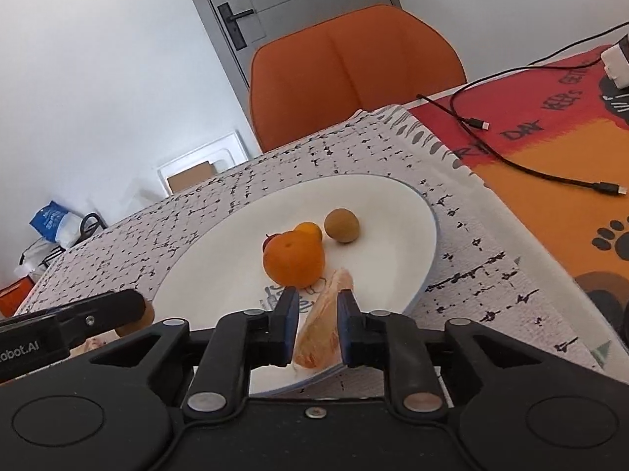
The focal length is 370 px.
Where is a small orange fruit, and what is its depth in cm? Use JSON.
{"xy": [293, 259], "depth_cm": 23.8}
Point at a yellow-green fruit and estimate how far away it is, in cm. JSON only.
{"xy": [342, 226], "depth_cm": 26.9}
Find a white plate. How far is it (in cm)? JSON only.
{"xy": [219, 277], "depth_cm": 28.8}
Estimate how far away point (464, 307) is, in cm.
19.3
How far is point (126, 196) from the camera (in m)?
1.803
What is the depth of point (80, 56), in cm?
144.4
